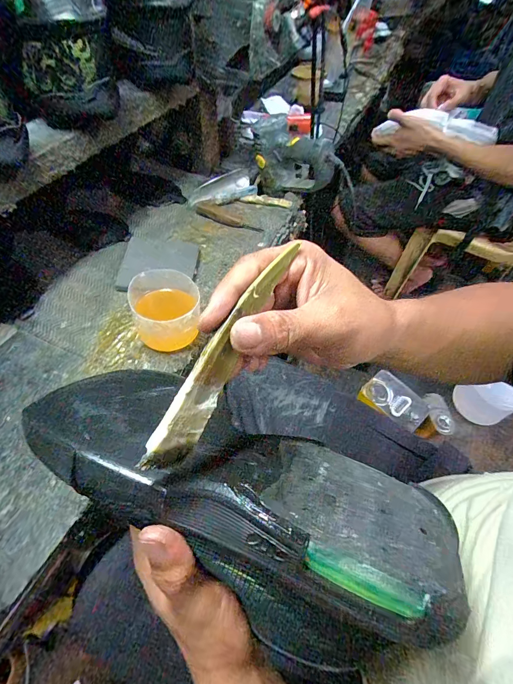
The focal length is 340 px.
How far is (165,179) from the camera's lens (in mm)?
673

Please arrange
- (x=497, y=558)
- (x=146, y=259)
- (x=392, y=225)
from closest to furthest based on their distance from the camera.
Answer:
(x=497, y=558) → (x=146, y=259) → (x=392, y=225)

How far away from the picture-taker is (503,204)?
88.3 cm

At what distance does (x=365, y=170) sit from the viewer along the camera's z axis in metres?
0.92

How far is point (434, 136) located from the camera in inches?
31.71

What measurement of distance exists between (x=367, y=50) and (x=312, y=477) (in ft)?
4.86

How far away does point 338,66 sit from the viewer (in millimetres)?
894

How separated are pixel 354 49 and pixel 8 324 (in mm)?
1411

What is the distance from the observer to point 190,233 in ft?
2.04

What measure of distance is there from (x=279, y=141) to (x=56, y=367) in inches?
22.65

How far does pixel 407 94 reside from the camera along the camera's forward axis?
1.17 metres

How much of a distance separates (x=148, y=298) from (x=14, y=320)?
212 millimetres

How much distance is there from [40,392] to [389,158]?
0.94m

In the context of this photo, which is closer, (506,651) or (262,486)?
(262,486)

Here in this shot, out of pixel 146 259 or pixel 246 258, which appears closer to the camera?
pixel 246 258

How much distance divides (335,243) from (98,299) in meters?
0.87

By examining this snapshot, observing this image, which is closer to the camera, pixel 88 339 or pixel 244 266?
pixel 244 266

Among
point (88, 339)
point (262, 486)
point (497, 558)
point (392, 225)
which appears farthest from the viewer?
point (392, 225)

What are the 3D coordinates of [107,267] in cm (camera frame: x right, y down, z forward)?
(-25.1, -12.6, 57.1)

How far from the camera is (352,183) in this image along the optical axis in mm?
959

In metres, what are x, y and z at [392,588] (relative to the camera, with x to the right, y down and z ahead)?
(0.063, 0.114, 0.156)

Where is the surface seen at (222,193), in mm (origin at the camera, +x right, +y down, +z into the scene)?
(-69, -302, 689)

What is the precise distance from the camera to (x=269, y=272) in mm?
187
